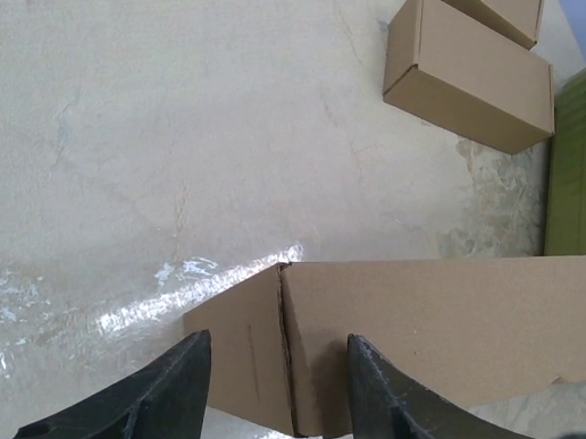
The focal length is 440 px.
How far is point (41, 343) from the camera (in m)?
0.277
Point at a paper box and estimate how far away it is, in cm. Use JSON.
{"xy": [512, 15], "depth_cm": 45.2}
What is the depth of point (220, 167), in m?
0.351
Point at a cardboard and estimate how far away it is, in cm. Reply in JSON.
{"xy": [457, 75], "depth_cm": 41.3}
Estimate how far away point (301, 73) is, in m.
0.403
